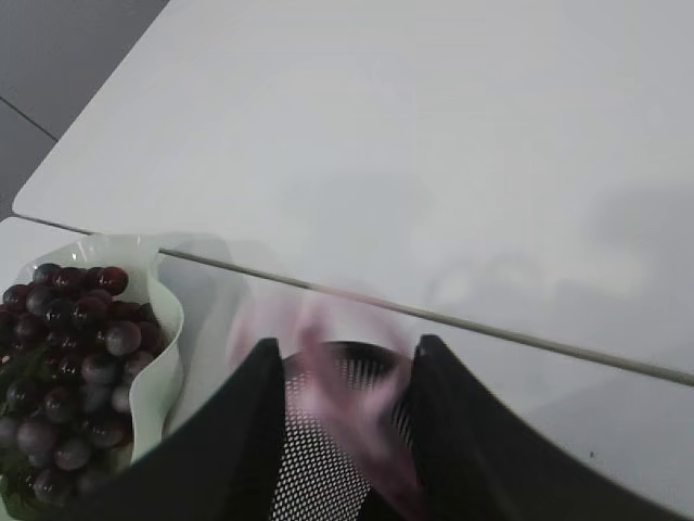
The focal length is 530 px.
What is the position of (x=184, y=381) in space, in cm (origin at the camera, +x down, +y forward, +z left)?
(8.6, 32.7, 10.1)

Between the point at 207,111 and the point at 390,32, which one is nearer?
the point at 390,32

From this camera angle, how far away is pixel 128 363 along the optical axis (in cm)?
29.2

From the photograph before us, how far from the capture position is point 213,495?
2.53 inches

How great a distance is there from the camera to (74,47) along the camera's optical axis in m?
1.032

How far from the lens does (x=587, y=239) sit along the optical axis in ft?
0.805

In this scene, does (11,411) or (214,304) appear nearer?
(11,411)

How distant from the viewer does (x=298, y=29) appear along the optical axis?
50.8 cm

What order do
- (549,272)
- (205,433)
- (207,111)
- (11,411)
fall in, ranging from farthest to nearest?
(207,111) → (11,411) → (549,272) → (205,433)

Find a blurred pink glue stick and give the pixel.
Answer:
(357, 413)

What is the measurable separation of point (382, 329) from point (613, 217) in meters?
0.122

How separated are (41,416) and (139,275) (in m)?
0.094

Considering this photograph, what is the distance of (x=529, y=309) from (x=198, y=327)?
211mm

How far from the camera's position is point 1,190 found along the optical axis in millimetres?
955

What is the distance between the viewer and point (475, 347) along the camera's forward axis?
0.243 m

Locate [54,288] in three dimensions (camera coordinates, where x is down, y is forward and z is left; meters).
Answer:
(0.029, 0.327, 0.179)

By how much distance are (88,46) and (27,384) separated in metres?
0.951

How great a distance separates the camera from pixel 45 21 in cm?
98.4
